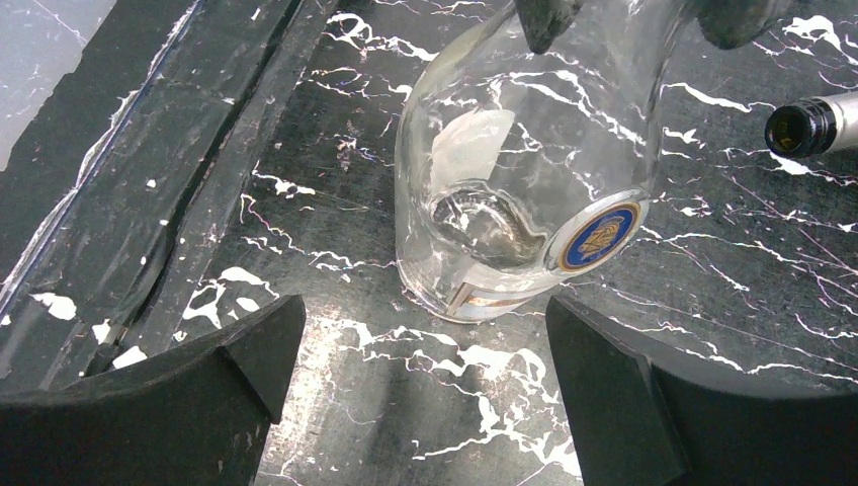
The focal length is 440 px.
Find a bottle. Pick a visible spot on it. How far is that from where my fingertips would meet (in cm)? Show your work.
Where the fingertips would meet: at (424, 303), depth ≈ 14.9 cm
Bottle: at (811, 127), depth ≈ 20.5 cm
Ahead = object depth - fingertip depth = 20.5 - 14.9 = 5.6 cm
Right of the fingertips ≈ 18.2 cm
Down from the fingertips ≈ -7.6 cm
Total distance = sqrt(ahead^2 + right^2 + down^2) = sqrt(5.6^2 + 18.2^2 + (-7.6)^2) = 20.5 cm
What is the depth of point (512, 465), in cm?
24.2
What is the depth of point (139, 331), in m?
0.267
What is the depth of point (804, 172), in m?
0.299
